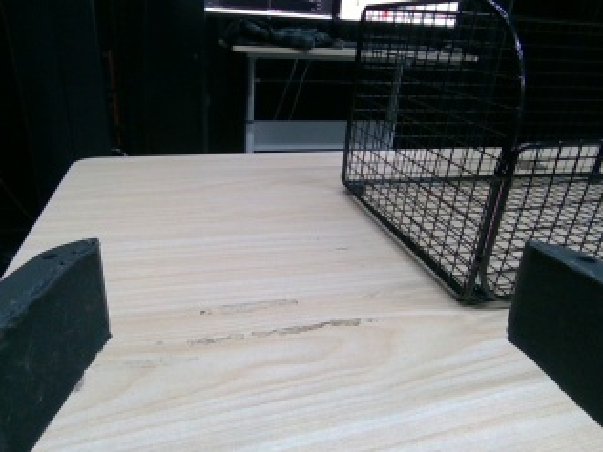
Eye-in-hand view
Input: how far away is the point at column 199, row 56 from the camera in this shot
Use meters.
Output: 1.527 m
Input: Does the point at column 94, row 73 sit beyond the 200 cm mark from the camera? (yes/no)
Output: no
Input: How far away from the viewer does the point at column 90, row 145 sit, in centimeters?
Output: 142.8 cm
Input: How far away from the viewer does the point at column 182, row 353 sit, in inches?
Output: 8.0 in
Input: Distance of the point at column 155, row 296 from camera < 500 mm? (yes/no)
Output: yes
